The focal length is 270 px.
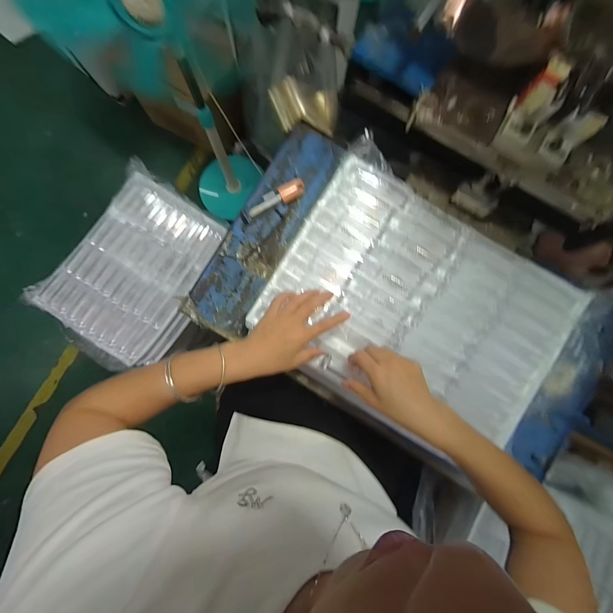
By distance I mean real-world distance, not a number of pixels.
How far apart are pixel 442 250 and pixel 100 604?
0.47 metres

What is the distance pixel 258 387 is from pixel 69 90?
1.49 m

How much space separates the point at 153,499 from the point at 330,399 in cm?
31.5

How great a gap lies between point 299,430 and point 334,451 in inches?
2.20

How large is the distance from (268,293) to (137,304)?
446 millimetres

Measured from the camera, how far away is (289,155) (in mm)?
476

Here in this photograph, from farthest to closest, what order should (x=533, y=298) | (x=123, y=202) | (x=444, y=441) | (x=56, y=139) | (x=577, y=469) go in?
(x=56, y=139) → (x=123, y=202) → (x=577, y=469) → (x=533, y=298) → (x=444, y=441)

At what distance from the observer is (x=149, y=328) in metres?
0.67

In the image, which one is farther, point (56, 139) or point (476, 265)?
point (56, 139)

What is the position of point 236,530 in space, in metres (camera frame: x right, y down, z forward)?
(-0.047, 0.149, 0.178)

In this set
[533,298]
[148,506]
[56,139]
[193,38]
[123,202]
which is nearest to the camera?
[148,506]

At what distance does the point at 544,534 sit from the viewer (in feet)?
0.89

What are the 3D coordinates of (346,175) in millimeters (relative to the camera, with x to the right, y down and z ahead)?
(60, -198, 407)

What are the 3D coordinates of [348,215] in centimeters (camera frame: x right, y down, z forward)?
(6.3, -13.8, 40.4)

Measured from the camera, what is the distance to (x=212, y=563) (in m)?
0.16

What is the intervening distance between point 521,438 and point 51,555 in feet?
1.95

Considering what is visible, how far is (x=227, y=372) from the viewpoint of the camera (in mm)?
319

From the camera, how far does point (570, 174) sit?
0.31 metres

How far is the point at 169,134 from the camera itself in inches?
45.62

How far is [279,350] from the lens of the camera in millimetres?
337

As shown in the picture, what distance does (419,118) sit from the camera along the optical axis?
0.33m

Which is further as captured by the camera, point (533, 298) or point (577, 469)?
point (577, 469)

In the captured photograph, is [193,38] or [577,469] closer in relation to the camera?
[577,469]
